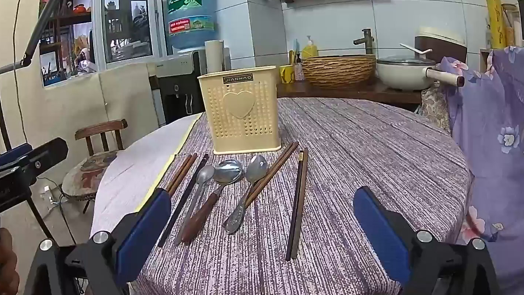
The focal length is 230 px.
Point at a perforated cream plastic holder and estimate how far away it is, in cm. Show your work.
Location: (238, 99)
Edges: (206, 115), (277, 108)
Apparent span = √((277 - 206)² + (115 - 108)²) = 71 px
True span ≈ 13.1 cm
Depth = focal length × true span / apparent span = 230 × 13.1 / 71 = 42.4 cm
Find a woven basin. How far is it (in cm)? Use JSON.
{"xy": [335, 71], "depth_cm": 92.6}
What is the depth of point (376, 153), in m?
0.356
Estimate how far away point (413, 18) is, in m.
0.974
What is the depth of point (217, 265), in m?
0.183
